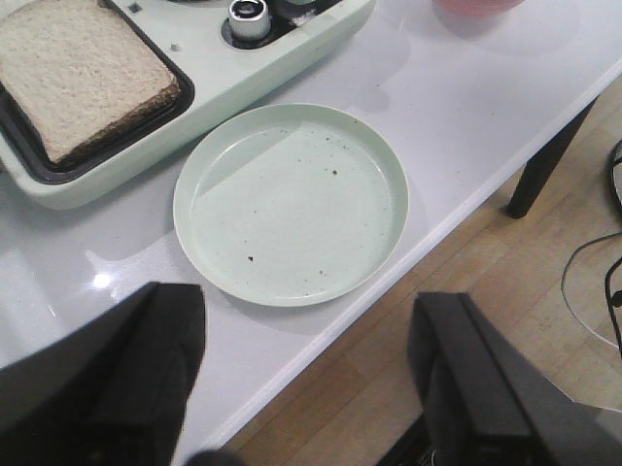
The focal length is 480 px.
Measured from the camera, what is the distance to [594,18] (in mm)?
489

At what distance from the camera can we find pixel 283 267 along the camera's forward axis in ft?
1.188

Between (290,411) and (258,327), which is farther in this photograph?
(290,411)

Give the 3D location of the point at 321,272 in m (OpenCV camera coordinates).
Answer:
(0.007, 0.046, 0.359)

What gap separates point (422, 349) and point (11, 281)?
37.2 centimetres

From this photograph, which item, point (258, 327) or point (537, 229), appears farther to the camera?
point (537, 229)

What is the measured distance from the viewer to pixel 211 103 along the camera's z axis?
37.9cm

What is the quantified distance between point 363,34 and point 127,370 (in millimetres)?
466

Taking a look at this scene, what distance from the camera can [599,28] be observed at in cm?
48.2

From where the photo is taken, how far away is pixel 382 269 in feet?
1.193

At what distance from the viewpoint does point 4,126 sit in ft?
1.205

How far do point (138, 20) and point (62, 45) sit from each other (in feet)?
0.239

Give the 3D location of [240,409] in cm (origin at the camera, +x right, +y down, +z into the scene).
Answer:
(-4.8, 13.4, 32.4)

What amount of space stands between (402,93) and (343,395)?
0.782m

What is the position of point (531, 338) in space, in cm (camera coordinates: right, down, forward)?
(49.7, 28.8, 109.1)

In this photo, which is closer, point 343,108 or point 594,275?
point 343,108

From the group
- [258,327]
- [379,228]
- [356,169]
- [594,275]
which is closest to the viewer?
[258,327]

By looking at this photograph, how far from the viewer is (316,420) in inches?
40.10

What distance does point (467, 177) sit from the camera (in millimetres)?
401

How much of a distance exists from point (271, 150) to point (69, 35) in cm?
18.1

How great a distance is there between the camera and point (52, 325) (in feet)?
1.160

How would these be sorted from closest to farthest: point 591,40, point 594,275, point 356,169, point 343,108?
point 356,169
point 343,108
point 591,40
point 594,275

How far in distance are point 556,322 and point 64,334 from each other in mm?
1069
